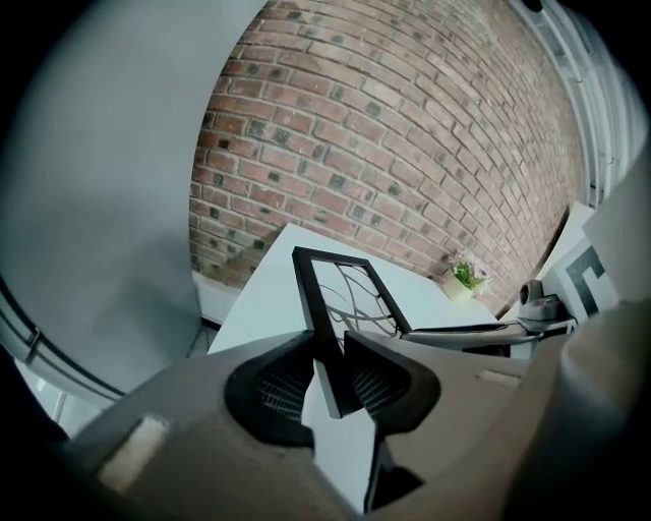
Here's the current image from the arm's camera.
In this picture, how far from the camera is pixel 288,224 (cm)? Answer: approx. 44.6 centimetres
Tell me the distance from the camera to the bar at 351,295. [cm] Answer: approx. 13.8 centimetres
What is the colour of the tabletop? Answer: The tabletop is white.
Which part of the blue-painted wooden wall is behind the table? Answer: The wall is bare reddish brick.
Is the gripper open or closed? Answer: It appears to be open.
From pixel 297,162, how far is the bar at 351,295 (cm)? Answer: approx. 39.9 centimetres
How far does pixel 322,298 sit from pixel 408,229 (cm)? Answer: approx. 48.3 centimetres
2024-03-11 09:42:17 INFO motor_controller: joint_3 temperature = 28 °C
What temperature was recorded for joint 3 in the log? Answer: 28 °C
